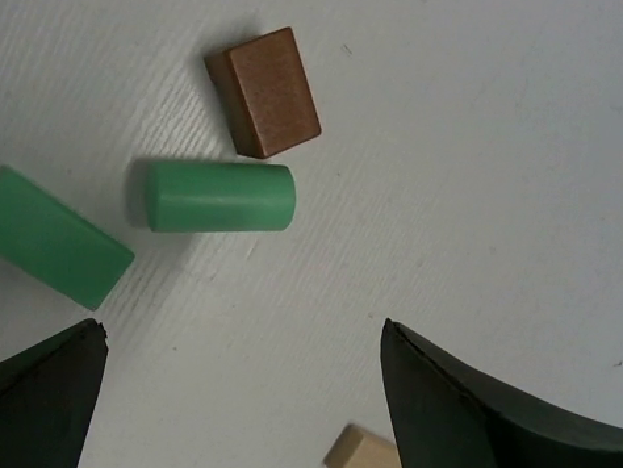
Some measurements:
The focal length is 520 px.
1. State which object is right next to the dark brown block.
The green cylinder is right next to the dark brown block.
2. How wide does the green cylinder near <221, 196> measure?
1.1 inches
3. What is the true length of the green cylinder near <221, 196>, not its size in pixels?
2.5 inches
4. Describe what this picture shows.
A green cylinder, a green block, a brown block and part of a tan block lie on a pale surface, with two dark gripper fingers at the bottom of the view.
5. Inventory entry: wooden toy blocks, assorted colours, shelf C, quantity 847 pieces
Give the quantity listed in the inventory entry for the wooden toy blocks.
The listed quantity is 847 pieces.
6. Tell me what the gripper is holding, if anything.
Nothing, it's open and empty.
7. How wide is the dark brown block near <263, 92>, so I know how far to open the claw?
1.4 inches
